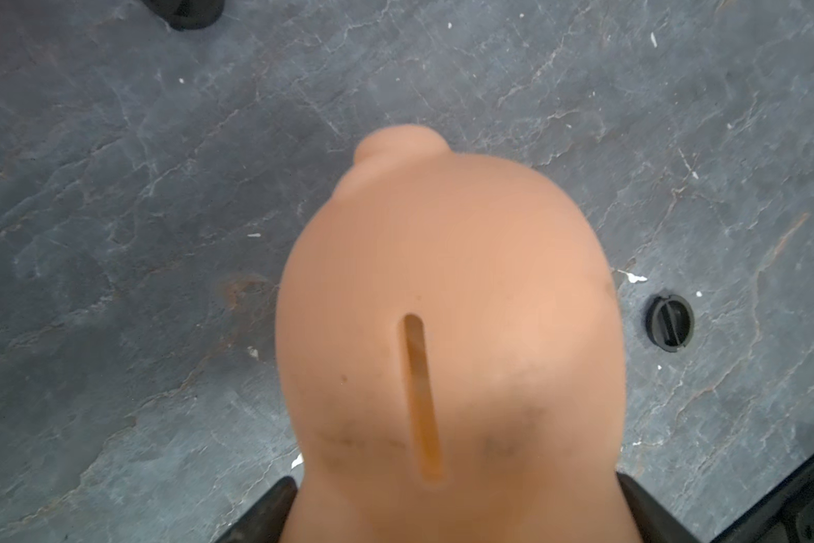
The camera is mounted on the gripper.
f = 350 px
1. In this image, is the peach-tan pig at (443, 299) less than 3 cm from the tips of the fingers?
No
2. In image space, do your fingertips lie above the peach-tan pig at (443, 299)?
No
